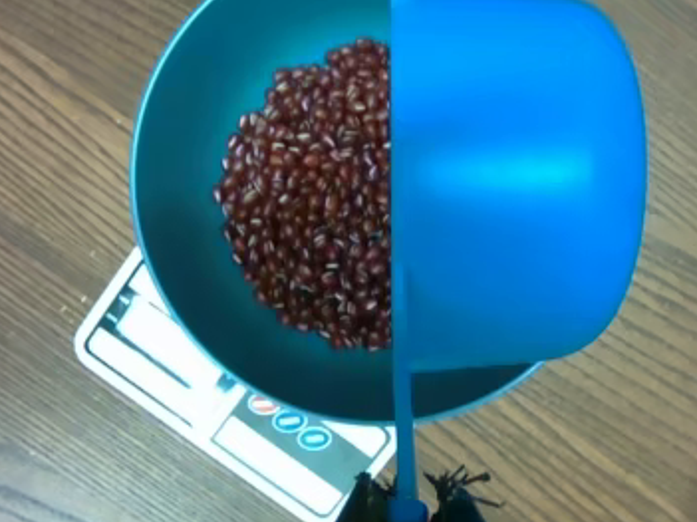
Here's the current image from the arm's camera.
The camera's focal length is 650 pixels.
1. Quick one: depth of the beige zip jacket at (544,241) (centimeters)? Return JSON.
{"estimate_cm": null}
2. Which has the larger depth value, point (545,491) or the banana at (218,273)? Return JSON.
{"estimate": null}
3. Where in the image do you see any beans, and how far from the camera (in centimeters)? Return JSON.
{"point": [304, 197], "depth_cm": 27.0}
